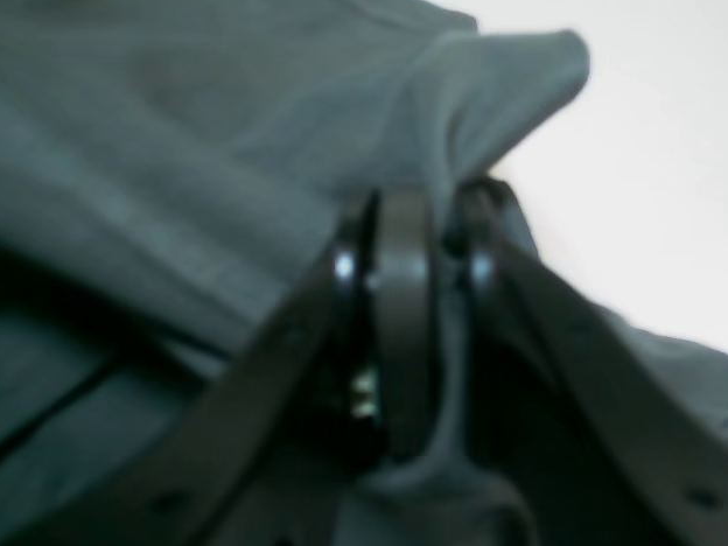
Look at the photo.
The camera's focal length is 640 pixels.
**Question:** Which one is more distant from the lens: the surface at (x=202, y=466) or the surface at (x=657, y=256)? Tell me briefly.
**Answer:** The surface at (x=657, y=256) sits farther back.

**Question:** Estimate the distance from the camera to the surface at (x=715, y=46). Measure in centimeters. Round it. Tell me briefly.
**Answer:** 27 cm from the camera.

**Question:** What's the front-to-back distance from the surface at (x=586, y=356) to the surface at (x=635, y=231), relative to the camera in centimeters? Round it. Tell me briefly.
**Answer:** I'd say 17 cm.

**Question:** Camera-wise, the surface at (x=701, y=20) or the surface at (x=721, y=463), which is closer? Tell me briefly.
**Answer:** The surface at (x=721, y=463) is closest.

